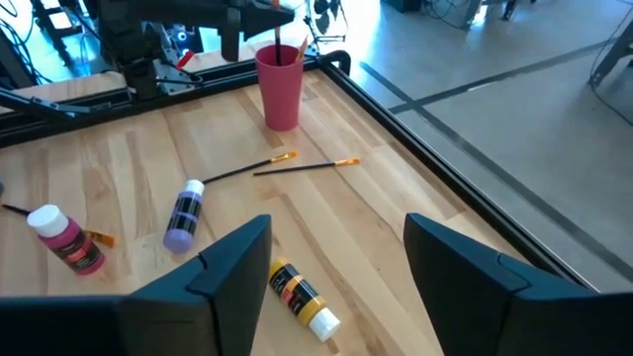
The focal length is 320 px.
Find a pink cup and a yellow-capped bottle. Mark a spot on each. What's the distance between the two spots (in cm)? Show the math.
Pink cup: at (279, 86), depth: about 50.7 cm
Yellow-capped bottle: at (301, 295), depth: about 34.1 cm
Gap in the image plane: about 27.0 cm
Depth gap = 50.7 - 34.1 = 16.6 cm
Distance = sqrt(gap in the image plane^2 + depth gap^2) = sqrt(27.0^2 + 16.6^2) = 31.7 cm
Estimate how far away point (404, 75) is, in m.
2.370
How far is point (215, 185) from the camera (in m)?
0.484
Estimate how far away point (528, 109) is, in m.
2.125
